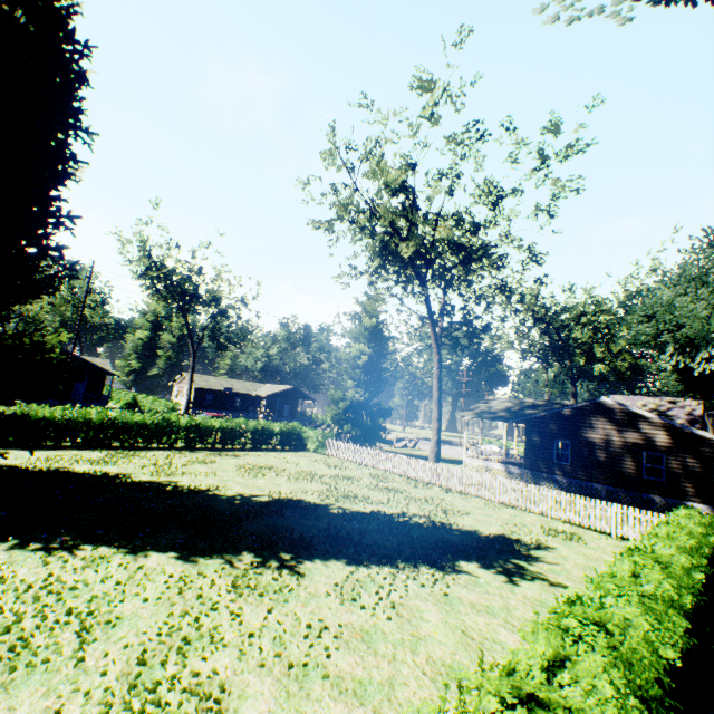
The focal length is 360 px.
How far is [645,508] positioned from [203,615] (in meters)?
26.8

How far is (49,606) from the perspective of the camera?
625 centimetres

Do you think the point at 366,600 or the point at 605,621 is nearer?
the point at 605,621

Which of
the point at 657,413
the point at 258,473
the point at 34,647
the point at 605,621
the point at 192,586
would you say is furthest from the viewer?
the point at 657,413

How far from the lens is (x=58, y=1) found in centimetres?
1377

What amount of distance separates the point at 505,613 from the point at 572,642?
4070 millimetres

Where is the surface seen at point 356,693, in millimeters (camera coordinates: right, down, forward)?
(-8, 4854, 5152)

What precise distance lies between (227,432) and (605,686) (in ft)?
85.1

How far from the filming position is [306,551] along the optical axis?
9844mm

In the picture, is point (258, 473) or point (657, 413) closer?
point (258, 473)

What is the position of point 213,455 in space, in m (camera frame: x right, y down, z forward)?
(-9.11, 6.27, 22.69)

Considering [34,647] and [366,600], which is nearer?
[34,647]

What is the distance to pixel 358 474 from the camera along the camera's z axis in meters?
22.3

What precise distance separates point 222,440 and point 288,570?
1945cm

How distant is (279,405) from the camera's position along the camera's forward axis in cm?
6762

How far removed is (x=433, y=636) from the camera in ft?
22.0

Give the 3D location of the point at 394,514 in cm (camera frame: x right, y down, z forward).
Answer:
(151, 638, 1444)

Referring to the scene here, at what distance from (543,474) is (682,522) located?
15.5 meters

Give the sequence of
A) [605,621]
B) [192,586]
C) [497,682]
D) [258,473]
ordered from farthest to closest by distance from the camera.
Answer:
[258,473], [192,586], [605,621], [497,682]

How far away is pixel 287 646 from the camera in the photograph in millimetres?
5961

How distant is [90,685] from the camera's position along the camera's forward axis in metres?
4.75

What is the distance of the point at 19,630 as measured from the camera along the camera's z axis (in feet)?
18.2

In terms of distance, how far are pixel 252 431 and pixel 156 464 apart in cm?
999
